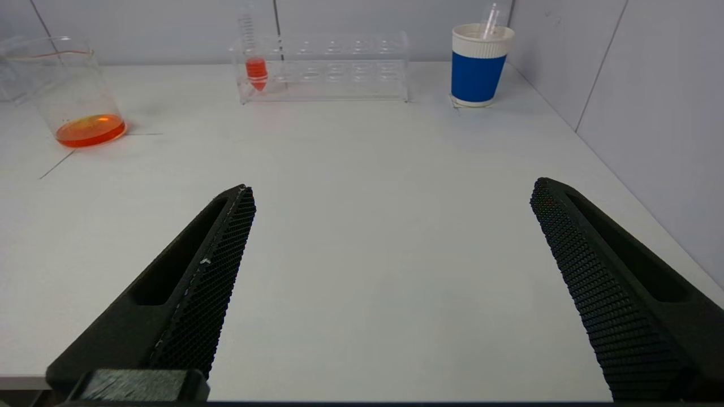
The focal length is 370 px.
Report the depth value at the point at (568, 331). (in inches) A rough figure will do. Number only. 9
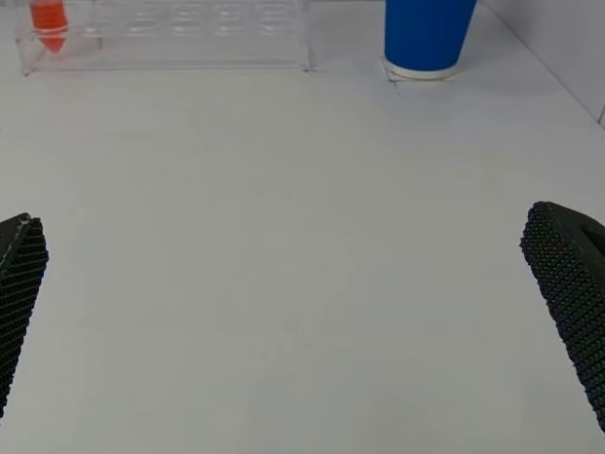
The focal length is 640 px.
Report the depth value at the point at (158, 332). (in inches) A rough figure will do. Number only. 11
